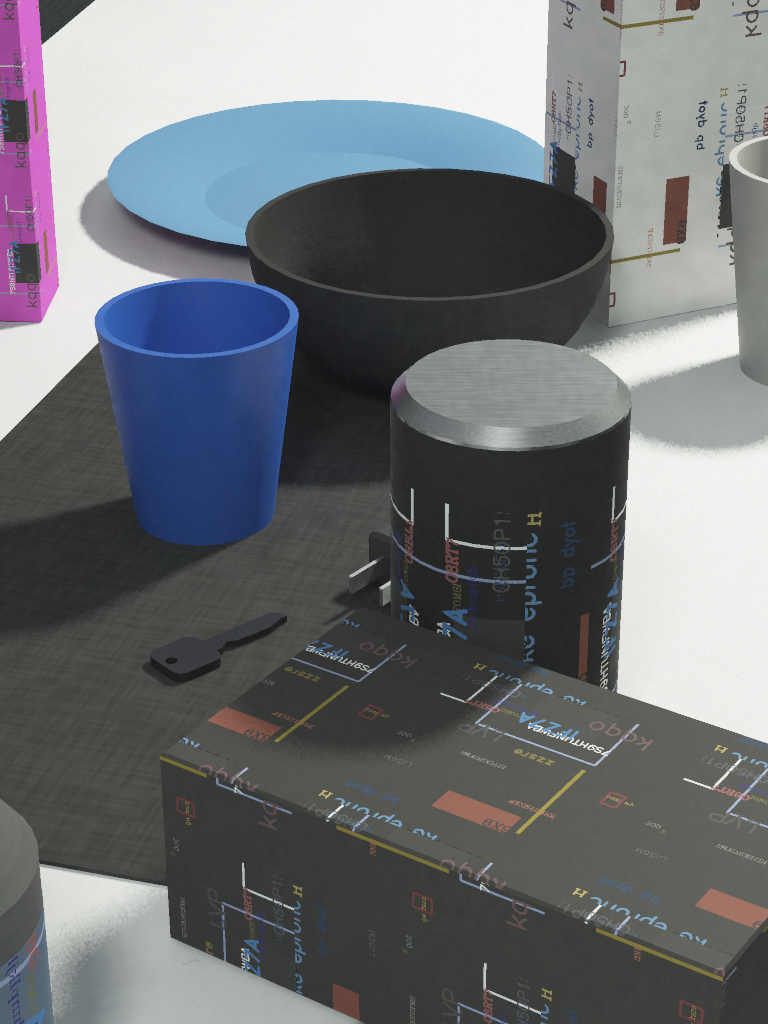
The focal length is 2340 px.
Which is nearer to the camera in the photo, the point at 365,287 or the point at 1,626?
the point at 1,626

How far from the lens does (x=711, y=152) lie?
96.8 cm

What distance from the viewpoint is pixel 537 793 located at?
57.6cm

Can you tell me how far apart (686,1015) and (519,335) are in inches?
15.42

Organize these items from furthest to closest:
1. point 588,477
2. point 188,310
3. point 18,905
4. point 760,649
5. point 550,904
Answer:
point 188,310 > point 760,649 > point 588,477 > point 550,904 > point 18,905

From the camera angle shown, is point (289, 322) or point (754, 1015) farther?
point (289, 322)

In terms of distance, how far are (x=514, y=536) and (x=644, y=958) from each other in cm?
13.9

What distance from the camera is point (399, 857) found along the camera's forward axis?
558mm

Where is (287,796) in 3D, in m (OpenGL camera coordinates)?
(-0.024, -0.070, -0.575)

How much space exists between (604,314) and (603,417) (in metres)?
0.367

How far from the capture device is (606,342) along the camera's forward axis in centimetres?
97.2

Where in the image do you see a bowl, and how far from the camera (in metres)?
(427,257), 0.984 metres

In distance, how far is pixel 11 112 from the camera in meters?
0.949

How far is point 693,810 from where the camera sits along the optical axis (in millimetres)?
569

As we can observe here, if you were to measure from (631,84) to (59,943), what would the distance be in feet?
1.525

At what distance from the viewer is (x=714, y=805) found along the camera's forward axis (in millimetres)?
571

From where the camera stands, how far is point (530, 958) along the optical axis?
0.546 m

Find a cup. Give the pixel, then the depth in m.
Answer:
[200,403], 0.780 m

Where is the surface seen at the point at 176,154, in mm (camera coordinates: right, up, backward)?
(-102, 175, -1147)
